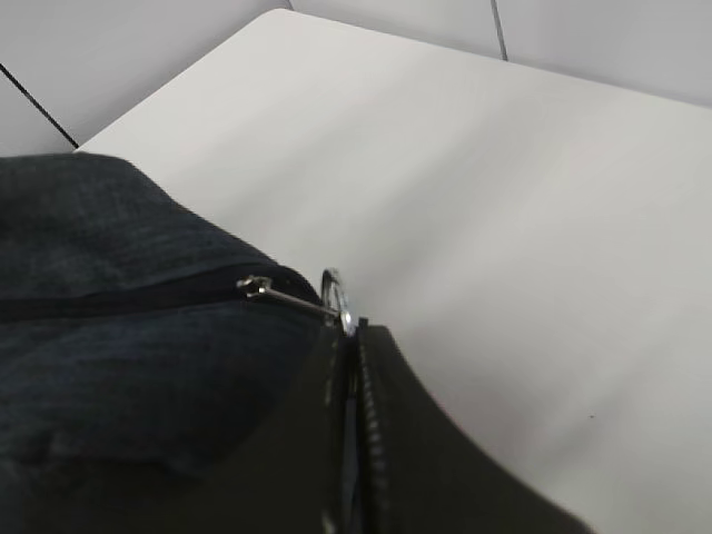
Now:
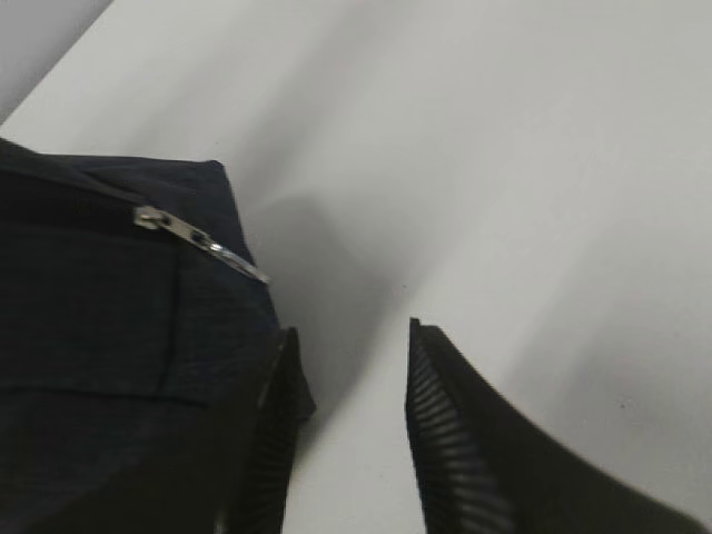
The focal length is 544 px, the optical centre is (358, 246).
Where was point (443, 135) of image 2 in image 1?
[613, 245]
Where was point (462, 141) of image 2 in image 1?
[636, 258]
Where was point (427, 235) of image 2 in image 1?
[597, 353]
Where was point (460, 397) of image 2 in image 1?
on the gripper
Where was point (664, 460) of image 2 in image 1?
out of view
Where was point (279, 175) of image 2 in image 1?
[417, 243]
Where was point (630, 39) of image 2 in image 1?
out of view
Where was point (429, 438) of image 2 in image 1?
on the gripper
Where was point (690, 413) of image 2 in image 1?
out of view
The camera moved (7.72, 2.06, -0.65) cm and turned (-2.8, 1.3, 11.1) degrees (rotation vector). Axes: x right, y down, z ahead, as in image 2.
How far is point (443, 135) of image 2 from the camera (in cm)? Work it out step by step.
In image 1: (613, 245)
Lens distortion: small
Corrected for the turn = (613, 245) rotated by (2.8, -1.3, -11.1) degrees = (592, 171)
Shift in x = 592 − 443 = 149 px
Pixels from centre = 592 − 358 = 234 px
Depth = (focal length × move right − pixels from centre × move ahead) / shift = (544 × 7.72 − 234 × (-0.65)) / 149 = (4199.68 − (-152.1)) / 149 = 4351.78 / 149 = 29.2 cm
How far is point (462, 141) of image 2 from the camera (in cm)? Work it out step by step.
In image 1: (636, 258)
Lens distortion: small
Corrected for the turn = (636, 258) rotated by (2.8, -1.3, -11.1) degrees = (616, 179)
Shift in x = 616 − 462 = 154 px
Pixels from centre = 616 − 358 = 258 px
Depth = (focal length × move right − pixels from centre × move ahead) / shift = (544 × 7.72 − 258 × (-0.65)) / 154 = (4199.68 − (-167.7)) / 154 = 4367.38 / 154 = 28.4 cm
